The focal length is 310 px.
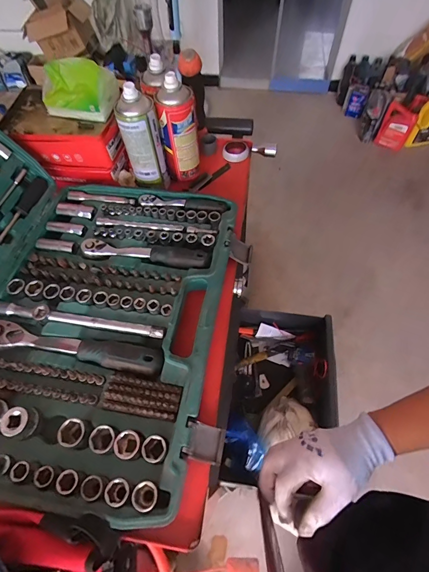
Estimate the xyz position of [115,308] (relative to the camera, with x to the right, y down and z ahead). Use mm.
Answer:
(-139, 32, 442)

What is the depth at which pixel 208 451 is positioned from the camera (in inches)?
14.47

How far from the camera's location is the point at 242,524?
1.18 m

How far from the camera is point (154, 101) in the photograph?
19.54 inches

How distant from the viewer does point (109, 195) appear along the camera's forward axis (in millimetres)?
561

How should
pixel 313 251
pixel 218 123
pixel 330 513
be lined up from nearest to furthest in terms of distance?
pixel 330 513 < pixel 218 123 < pixel 313 251

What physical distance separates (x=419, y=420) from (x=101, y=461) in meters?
0.39

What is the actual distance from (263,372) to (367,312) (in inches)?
38.23

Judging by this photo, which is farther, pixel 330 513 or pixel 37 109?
pixel 37 109

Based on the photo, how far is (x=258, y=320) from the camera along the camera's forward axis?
1293mm

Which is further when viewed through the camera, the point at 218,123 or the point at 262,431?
the point at 262,431

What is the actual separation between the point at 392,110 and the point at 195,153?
7.833ft

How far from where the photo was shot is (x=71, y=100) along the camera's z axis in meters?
0.54

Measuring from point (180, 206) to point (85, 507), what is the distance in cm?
42.4

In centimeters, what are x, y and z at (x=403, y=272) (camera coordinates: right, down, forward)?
(116.9, -8.2, 194.1)

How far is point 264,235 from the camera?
77.11 inches

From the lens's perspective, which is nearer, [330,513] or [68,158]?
[330,513]

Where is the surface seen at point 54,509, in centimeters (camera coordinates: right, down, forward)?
(-15.9, 22.2, 31.1)

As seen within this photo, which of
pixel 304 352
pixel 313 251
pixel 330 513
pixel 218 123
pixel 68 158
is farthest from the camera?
pixel 313 251

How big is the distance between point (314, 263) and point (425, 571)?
1.77m

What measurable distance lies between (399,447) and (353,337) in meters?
1.46

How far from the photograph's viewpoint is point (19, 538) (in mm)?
310

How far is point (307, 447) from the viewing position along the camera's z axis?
1.283 ft
